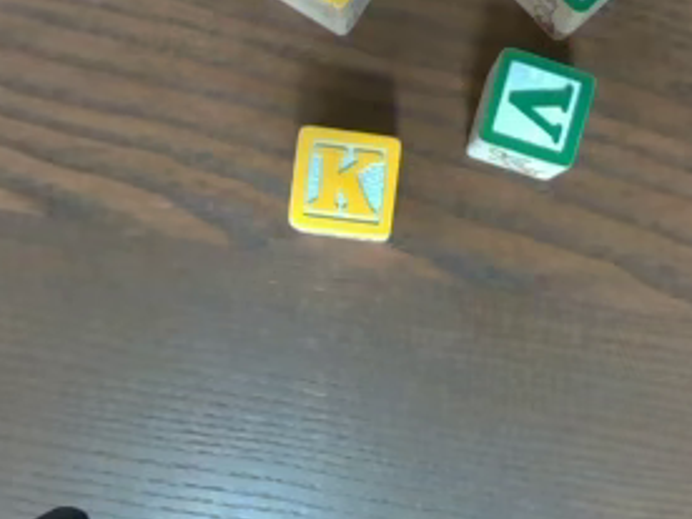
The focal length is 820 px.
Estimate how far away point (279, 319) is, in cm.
26.7
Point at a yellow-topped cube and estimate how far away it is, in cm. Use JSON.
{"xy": [344, 166], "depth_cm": 24.0}
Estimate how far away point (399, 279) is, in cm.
27.1
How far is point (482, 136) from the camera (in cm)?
24.6
